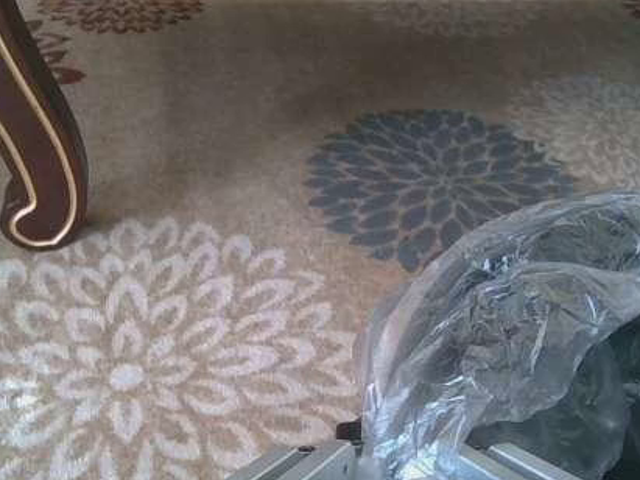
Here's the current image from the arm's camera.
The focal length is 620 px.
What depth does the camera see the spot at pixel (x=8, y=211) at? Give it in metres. about 0.672 m
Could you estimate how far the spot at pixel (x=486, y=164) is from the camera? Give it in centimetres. about 87.4 cm
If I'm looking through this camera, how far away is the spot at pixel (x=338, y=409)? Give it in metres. about 0.566 m
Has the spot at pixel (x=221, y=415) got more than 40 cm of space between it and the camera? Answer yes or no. yes
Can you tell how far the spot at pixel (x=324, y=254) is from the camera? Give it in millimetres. about 719 mm
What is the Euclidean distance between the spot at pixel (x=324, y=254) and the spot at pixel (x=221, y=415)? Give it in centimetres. about 23.7 cm
